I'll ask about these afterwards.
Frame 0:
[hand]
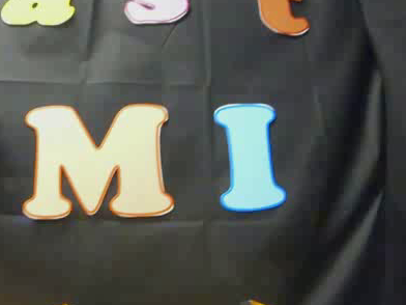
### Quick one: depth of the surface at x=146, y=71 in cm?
~85.2 cm

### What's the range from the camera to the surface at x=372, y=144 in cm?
~92.8 cm

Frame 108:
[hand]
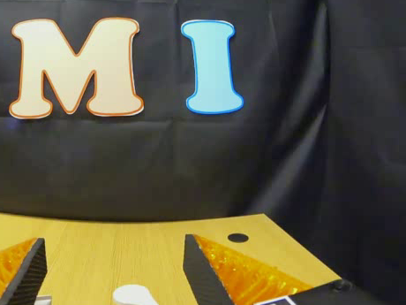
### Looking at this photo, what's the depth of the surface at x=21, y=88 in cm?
~61.3 cm

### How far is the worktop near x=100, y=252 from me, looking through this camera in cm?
~58.8 cm

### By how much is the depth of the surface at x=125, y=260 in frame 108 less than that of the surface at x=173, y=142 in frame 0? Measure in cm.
24.5 cm

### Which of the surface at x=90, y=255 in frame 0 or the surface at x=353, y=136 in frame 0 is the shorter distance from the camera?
The surface at x=90, y=255 in frame 0

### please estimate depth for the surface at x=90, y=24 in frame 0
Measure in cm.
~84.9 cm

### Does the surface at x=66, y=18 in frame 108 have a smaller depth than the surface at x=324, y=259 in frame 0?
Yes

